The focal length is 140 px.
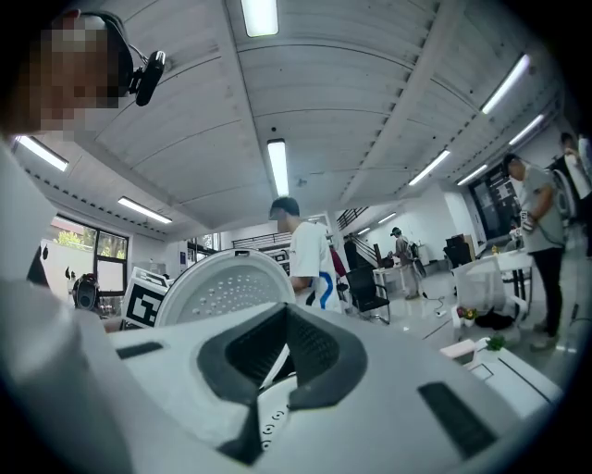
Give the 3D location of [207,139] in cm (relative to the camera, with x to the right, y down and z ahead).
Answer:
(-99.1, -119.6, 138.0)

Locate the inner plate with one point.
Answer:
[218,287]

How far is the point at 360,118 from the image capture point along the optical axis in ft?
4.647

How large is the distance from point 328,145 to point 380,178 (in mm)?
1862

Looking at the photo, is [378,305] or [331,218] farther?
[331,218]

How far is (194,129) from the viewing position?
1.187 meters

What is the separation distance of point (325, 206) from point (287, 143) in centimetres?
230.5

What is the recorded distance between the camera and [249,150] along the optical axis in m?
1.723

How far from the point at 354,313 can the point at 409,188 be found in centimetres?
376.1

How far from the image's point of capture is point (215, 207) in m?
2.959

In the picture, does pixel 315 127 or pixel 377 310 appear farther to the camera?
pixel 377 310

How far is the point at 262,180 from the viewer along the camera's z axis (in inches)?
95.07

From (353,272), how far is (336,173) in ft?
6.417

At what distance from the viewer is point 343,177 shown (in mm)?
2726

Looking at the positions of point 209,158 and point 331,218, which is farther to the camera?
point 331,218

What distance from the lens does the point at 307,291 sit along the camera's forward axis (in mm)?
783

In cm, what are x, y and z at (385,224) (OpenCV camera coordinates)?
(362.5, -44.0, 460.2)

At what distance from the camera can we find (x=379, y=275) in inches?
113.72
